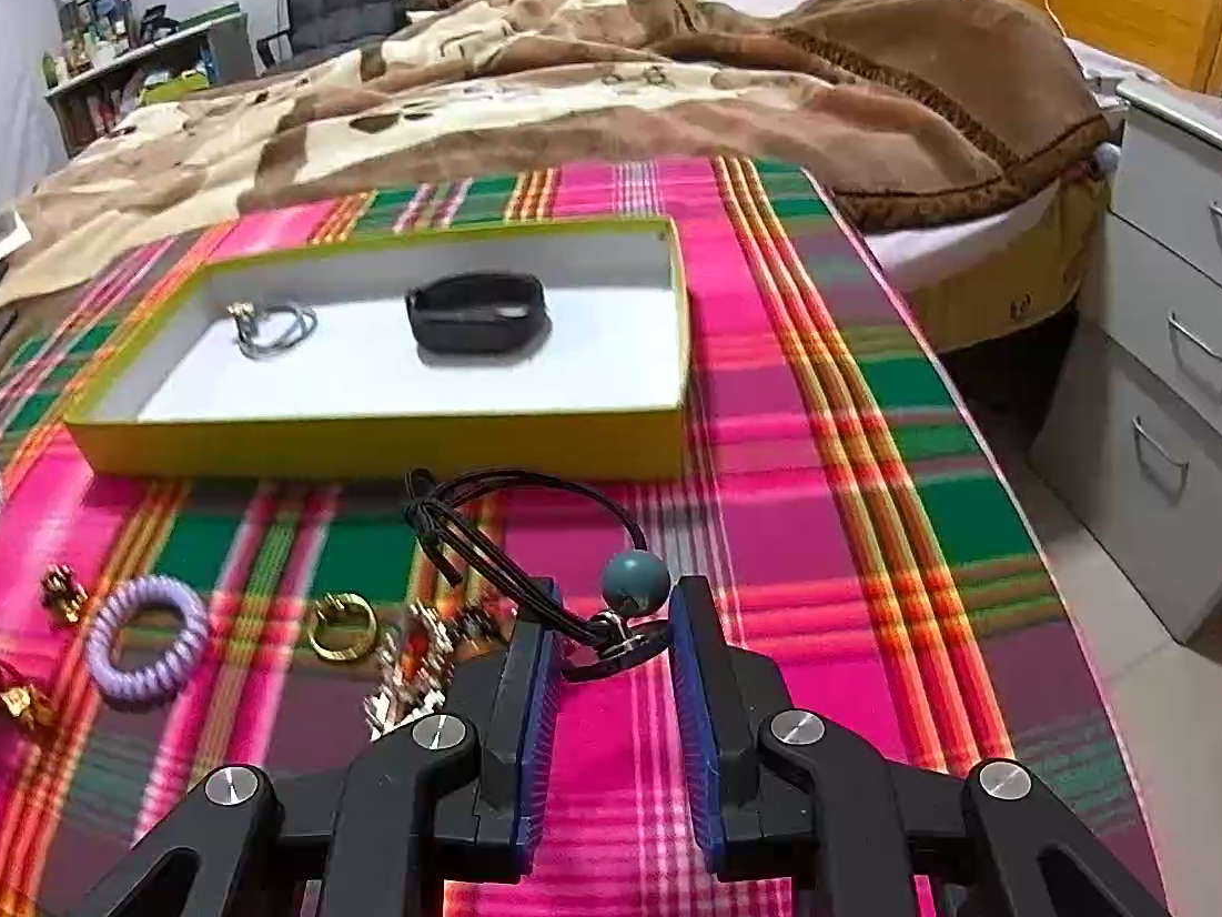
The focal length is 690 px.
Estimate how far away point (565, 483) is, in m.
0.239
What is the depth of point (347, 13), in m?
2.090
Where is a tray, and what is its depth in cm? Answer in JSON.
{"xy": [536, 416], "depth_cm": 22.3}
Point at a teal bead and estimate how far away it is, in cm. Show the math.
Position in the image: (635, 582)
Edges: (601, 591), (668, 575)
Size in the image = sqrt((668 - 601)^2 + (591 - 575)^2) = 69 px
Real size: about 1.3 cm
Depth = focal length * real size / size in the image = 690 * 1.3 / 69 = 13.0 cm
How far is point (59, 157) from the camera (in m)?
1.758
